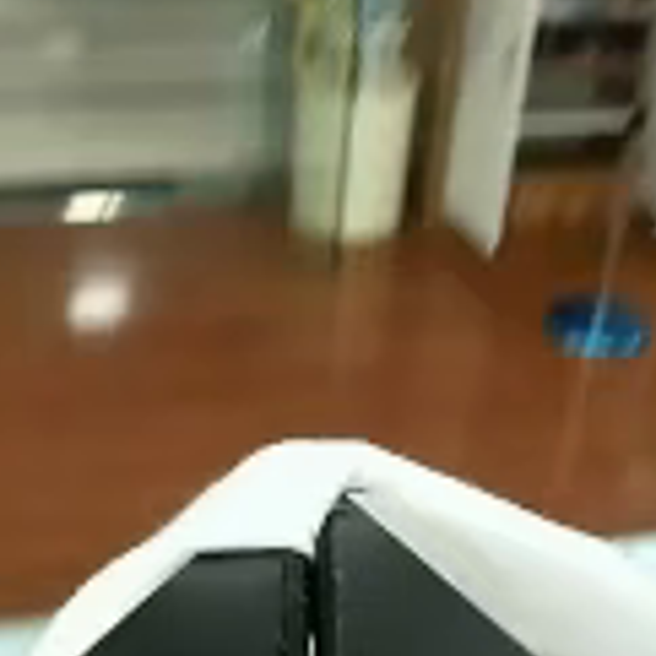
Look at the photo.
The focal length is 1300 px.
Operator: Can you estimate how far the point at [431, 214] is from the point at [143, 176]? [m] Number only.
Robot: 0.40
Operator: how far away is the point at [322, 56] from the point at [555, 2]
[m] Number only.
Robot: 0.30
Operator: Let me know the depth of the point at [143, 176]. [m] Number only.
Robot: 1.75
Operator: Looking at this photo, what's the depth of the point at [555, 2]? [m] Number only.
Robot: 1.63
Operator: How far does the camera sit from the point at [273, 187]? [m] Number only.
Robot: 1.81
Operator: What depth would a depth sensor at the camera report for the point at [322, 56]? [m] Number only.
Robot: 1.67
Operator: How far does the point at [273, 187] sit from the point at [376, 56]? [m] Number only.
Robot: 0.25
